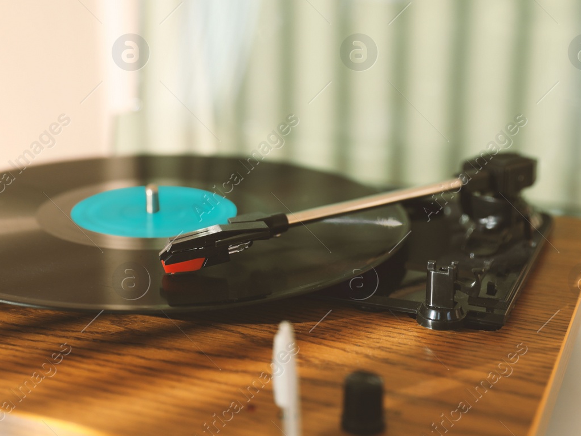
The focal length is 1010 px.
Input: Tell me the distance from the camera to the vinyl record. Roughly is fine.
Output: In camera coordinates, the vinyl record has a depth of 0.59m.
Input: Longest side of the black knob at (x=441, y=299) — how long? Roughly is fine.
Output: Along its longest axis, the black knob at (x=441, y=299) measures 0.03m.
Input: I'd like to know the distance between the vinyl record at (x=121, y=239) and the black knob at (x=441, y=299). Roughly is fine.
Output: Taking depth into account, the vinyl record at (x=121, y=239) and the black knob at (x=441, y=299) are 0.19m apart.
Input: Could you estimate how far the black knob at (x=441, y=299) is from the camera? Roughly is fine.
Output: Looking through the camera, the black knob at (x=441, y=299) is about 0.51m away.
